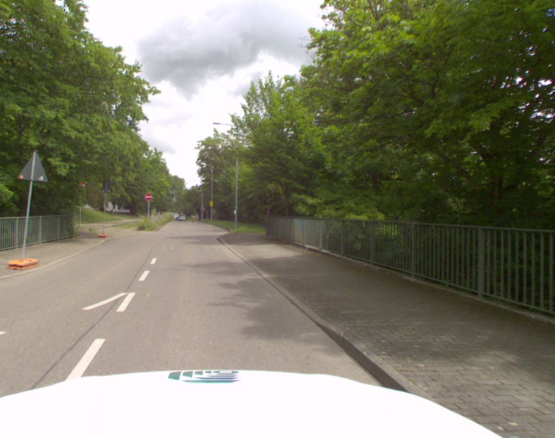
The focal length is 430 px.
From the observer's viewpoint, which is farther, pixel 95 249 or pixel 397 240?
pixel 95 249

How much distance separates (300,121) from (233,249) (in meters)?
6.36

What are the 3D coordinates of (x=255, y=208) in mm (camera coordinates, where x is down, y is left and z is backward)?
(-970, 2272, -39900)

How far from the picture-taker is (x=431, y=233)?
411 inches

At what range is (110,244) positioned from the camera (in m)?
18.3

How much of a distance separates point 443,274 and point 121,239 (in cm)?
1661

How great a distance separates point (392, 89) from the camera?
26.4ft

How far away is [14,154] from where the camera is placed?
1555cm

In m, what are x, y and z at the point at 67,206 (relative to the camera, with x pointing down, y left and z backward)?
(-0.57, 9.82, -18.69)

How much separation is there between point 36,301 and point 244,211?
38323mm

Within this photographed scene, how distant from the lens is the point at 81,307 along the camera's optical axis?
6.45 m

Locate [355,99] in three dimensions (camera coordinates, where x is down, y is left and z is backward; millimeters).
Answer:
(-2276, -1413, -8661)

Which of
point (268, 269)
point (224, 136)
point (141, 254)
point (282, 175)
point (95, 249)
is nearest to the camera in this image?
point (268, 269)

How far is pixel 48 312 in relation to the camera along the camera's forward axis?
6024mm

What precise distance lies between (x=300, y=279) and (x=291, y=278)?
28 cm

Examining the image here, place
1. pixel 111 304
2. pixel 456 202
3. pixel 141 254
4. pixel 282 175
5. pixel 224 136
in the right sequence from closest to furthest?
pixel 111 304 → pixel 456 202 → pixel 141 254 → pixel 282 175 → pixel 224 136

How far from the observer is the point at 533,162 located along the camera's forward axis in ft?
31.4

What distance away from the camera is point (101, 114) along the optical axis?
17.9 meters

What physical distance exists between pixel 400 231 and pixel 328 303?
3658mm

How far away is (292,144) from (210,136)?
48206 millimetres

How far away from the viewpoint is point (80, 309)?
250 inches

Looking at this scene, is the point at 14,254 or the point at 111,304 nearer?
the point at 111,304

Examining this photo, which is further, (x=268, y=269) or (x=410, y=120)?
(x=268, y=269)
